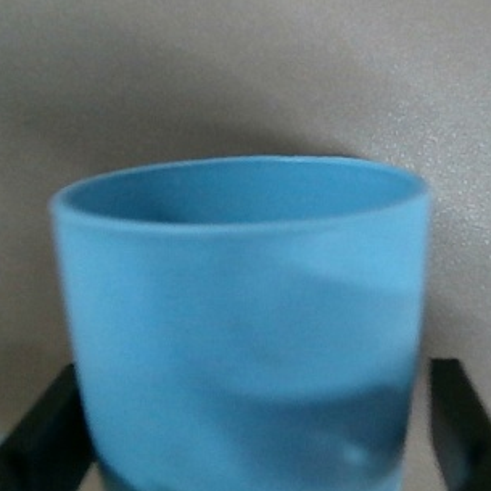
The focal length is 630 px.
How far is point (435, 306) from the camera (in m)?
0.176
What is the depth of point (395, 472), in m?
0.137
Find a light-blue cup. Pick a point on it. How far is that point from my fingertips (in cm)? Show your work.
Where the fingertips would meet: at (267, 396), depth ≈ 16.4 cm
Light-blue cup: at (242, 288), depth ≈ 10.7 cm
Ahead = object depth - fingertip depth = 10.7 - 16.4 = -5.7 cm
Right of the fingertips ≈ 0.0 cm
Down from the fingertips ≈ -3.9 cm
Straight-line distance = √(ahead² + right² + down²) = √((-5.7)² + 0.0² + (-3.9)²) = 6.9 cm
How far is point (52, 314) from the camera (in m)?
0.173
